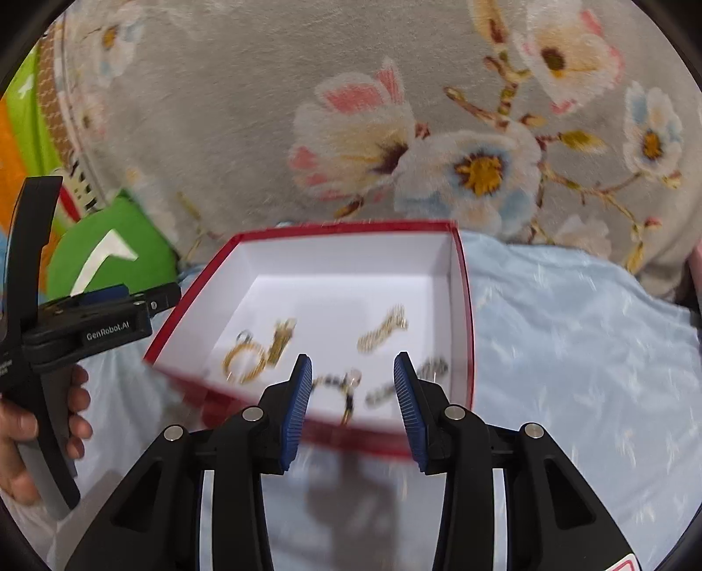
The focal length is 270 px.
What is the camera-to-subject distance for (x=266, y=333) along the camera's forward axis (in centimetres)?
35.2

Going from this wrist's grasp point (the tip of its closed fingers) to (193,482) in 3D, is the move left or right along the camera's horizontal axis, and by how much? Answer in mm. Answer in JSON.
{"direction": "left", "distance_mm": 45}

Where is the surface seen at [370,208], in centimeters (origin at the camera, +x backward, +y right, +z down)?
(-38.6, 2.6, -12.7)

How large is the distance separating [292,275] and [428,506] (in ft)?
1.212

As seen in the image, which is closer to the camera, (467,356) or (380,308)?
(467,356)

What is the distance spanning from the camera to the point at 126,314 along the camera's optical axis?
0.116 meters

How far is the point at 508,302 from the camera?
30.3cm

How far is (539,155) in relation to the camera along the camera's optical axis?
0.844 feet

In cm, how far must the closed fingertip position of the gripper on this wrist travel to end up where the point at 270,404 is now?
5.5

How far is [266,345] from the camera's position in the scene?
0.337 metres

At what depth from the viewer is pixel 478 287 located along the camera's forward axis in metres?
0.325

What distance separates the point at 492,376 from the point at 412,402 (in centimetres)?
22.7

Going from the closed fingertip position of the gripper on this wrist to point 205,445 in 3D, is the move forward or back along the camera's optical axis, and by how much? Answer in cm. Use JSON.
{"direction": "back", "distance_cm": 6.6}

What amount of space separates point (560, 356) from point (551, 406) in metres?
0.071

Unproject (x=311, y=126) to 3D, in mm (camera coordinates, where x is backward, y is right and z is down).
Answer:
(-294, -52, -214)

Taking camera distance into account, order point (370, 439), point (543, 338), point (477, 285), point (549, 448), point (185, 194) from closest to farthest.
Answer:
point (549, 448) → point (370, 439) → point (543, 338) → point (477, 285) → point (185, 194)

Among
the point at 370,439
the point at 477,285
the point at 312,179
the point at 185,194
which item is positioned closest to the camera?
the point at 370,439

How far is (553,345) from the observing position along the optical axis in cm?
26.2

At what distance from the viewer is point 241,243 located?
40.4 centimetres

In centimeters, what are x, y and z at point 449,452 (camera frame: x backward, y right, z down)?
(-6.3, 2.7, 4.4)

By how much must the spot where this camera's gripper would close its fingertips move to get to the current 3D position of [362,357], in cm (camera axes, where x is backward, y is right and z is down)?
(-17.2, 1.0, 3.4)

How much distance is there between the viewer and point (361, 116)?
27.6 cm

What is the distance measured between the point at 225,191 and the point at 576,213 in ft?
1.836

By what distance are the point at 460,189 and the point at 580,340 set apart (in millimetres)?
257

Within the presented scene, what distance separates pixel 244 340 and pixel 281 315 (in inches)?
2.50

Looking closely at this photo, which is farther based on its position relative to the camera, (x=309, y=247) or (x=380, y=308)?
(x=309, y=247)

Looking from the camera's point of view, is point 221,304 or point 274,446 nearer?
point 274,446
